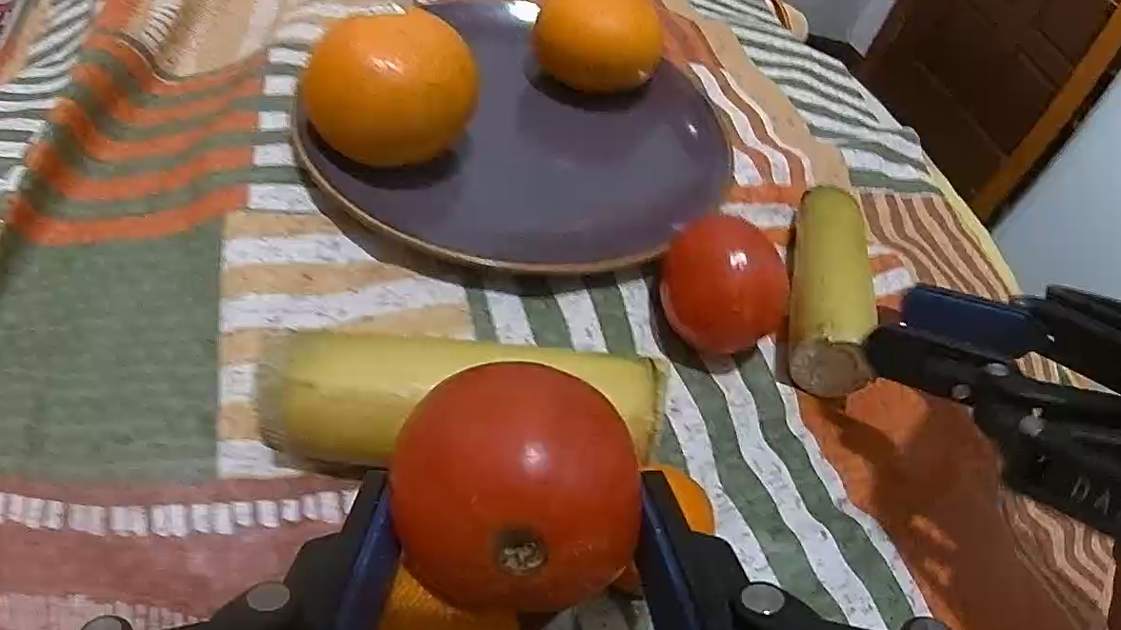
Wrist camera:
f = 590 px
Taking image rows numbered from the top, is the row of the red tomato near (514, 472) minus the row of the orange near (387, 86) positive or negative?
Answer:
positive
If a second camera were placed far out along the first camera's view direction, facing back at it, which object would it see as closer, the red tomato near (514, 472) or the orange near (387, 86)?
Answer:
the orange
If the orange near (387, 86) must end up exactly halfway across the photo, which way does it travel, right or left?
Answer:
right
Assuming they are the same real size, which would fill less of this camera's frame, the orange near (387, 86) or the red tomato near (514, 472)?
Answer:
the orange
